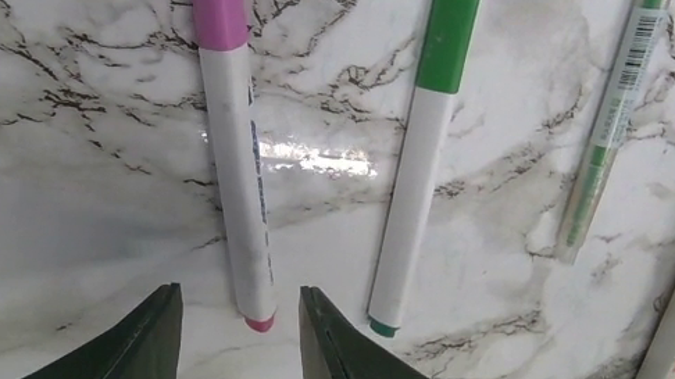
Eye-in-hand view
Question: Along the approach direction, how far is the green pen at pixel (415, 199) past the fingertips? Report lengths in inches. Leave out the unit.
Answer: 1.7

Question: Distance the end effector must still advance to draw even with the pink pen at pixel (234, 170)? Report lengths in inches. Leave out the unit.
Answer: 1.4

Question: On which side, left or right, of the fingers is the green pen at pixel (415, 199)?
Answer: right

